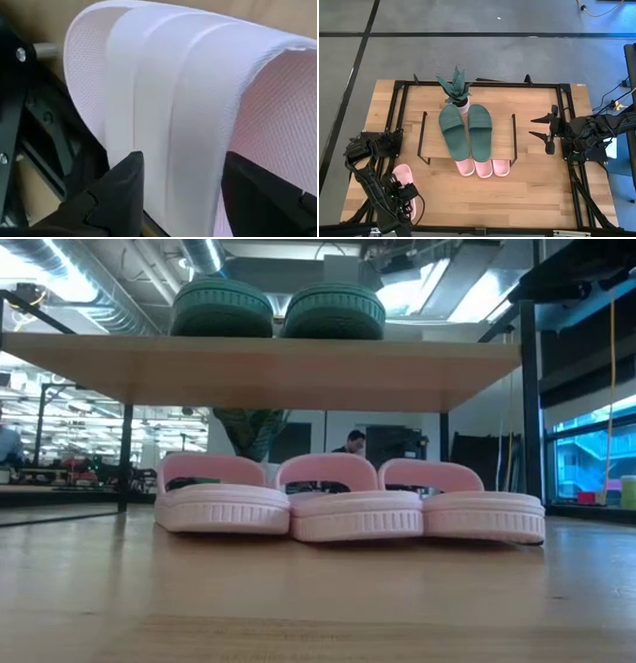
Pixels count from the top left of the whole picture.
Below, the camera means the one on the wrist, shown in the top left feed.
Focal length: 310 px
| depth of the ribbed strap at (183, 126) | 10 centimeters |
